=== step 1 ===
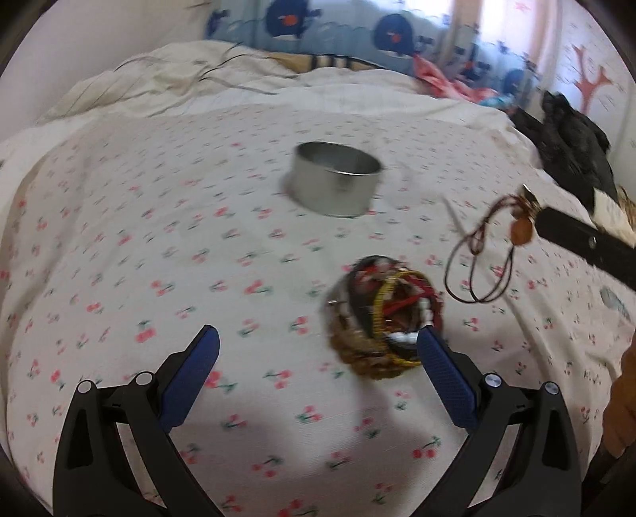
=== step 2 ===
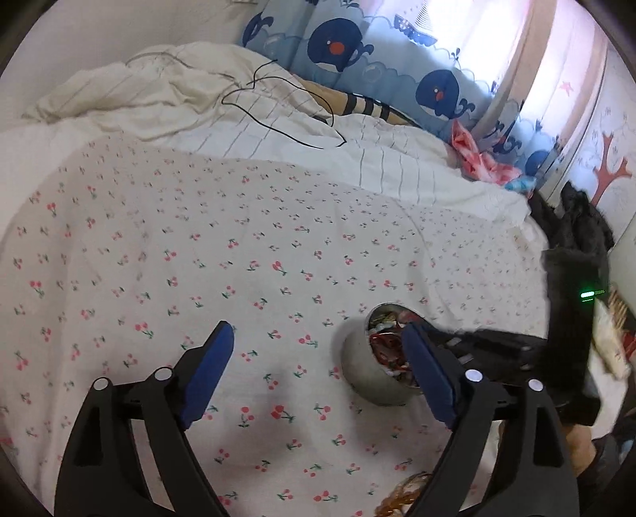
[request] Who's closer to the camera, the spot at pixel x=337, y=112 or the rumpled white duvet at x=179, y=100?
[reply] The rumpled white duvet at x=179, y=100.
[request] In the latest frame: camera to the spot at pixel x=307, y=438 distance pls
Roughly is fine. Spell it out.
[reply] One hundred sixty millimetres.
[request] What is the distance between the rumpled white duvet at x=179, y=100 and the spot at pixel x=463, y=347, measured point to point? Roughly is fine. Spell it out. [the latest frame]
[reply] Six hundred ninety-eight millimetres.
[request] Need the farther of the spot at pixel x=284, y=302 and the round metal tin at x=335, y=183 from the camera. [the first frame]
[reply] The round metal tin at x=335, y=183.
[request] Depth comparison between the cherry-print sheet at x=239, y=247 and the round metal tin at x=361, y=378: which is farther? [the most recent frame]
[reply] The cherry-print sheet.
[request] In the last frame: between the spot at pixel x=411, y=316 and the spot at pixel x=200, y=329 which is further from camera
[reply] The spot at pixel x=411, y=316.
